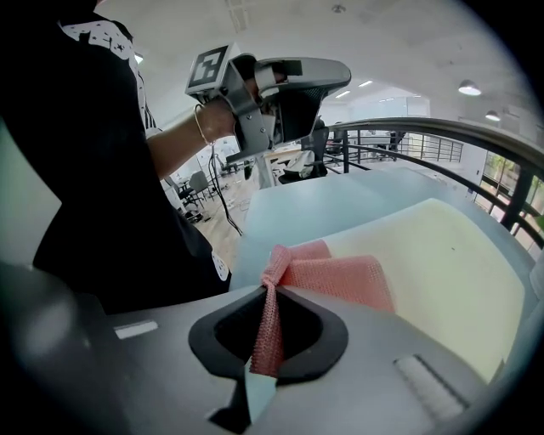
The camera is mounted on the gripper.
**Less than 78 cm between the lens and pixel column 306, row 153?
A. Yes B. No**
B

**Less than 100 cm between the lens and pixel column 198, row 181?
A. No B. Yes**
A

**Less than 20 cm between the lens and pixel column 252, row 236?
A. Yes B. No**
B

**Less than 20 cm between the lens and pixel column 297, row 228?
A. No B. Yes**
A

